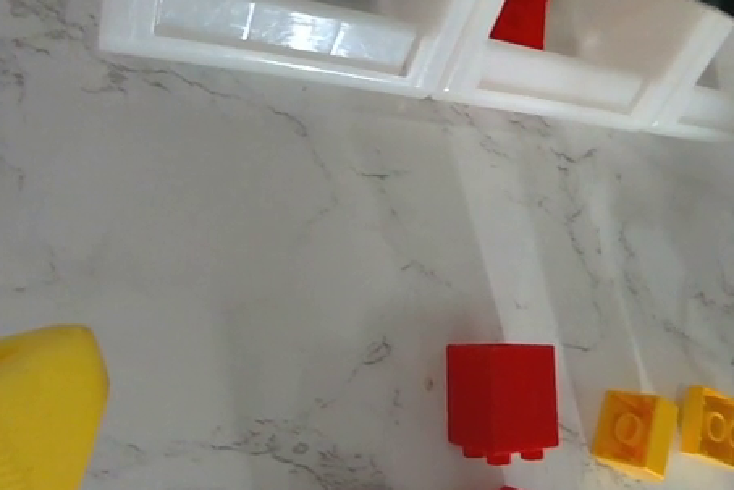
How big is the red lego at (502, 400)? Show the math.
Real size ≈ 4.3 cm
Edges: (502, 343), (502, 464)
Size in the image = 464 - 343 = 121 px
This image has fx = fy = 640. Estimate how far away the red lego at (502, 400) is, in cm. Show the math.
Distance from the camera = focal length * real size / size in the image = 640 * 4.3 / 121 = 22.7 cm
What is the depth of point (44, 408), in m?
0.082
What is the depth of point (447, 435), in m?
0.255
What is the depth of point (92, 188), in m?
0.210
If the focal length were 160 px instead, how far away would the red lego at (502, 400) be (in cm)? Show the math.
Distance from the camera = focal length * real size / size in the image = 160 * 4.3 / 121 = 5.7 cm
